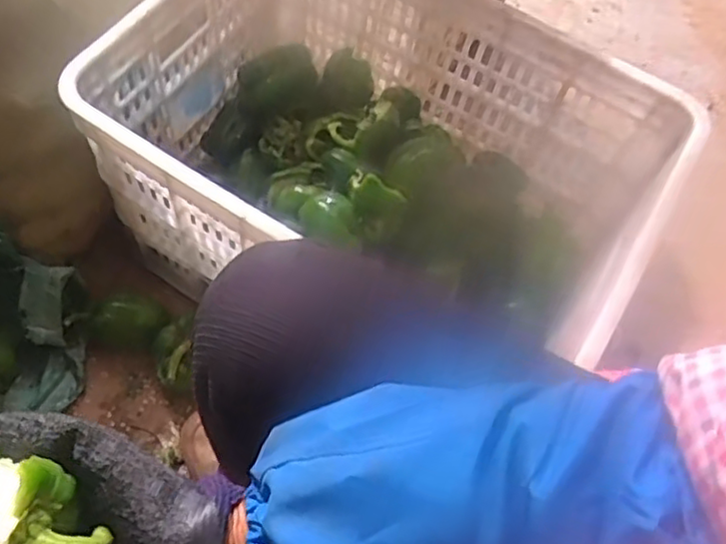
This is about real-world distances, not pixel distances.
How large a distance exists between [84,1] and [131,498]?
1.738ft

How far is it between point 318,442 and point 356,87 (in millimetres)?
585

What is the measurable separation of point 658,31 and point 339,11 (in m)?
0.614

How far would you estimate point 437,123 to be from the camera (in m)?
0.851

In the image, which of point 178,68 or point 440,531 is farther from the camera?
point 178,68

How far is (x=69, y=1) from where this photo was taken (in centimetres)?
63.6

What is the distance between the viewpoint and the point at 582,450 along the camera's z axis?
0.949 feet

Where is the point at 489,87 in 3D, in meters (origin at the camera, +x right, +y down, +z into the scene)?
(0.139, -0.205, 0.761)

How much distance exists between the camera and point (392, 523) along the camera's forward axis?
0.283 m

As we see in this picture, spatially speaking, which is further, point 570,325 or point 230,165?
point 230,165

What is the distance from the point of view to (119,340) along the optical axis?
769 mm

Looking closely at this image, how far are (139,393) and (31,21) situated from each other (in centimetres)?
41.4

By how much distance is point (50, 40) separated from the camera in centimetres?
62.4

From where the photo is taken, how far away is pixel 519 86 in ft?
2.407

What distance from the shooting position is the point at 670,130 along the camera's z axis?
0.665m

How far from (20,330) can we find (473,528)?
0.611 metres

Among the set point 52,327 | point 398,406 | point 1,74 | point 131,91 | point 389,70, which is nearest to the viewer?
point 398,406

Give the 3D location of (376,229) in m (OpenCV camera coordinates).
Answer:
(0.013, -0.045, 0.718)

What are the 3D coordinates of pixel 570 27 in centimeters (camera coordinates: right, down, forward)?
(33.3, -39.7, 112.2)

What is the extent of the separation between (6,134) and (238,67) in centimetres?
29.8

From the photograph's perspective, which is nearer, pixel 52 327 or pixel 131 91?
pixel 131 91

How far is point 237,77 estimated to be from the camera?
0.836m

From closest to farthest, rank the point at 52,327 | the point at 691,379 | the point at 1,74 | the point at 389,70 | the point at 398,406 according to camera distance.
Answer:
the point at 691,379
the point at 398,406
the point at 1,74
the point at 52,327
the point at 389,70
